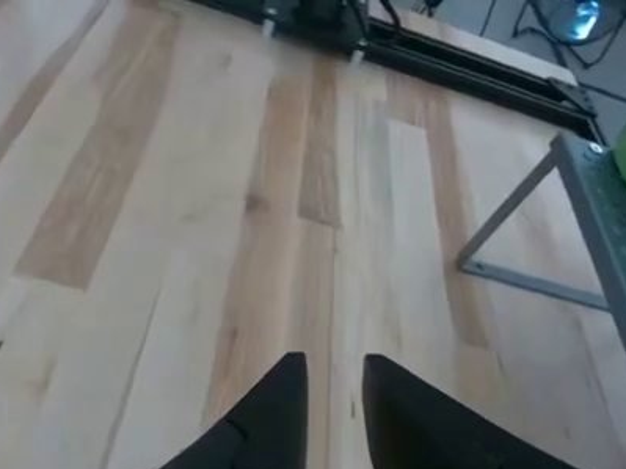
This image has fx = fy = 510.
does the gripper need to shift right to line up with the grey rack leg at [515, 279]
Yes
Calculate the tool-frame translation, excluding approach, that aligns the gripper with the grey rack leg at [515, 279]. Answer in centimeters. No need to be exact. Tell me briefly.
It's 19 centimetres right and 9 centimetres down.
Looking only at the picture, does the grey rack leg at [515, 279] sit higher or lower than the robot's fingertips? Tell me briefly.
In the picture, the grey rack leg at [515, 279] appears higher than the robot's fingertips.
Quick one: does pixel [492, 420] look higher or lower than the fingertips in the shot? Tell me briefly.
In the shot, pixel [492, 420] appears lower than the fingertips.
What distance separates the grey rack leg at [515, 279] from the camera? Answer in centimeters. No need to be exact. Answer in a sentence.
The grey rack leg at [515, 279] has a depth from the camera of 44 centimetres.
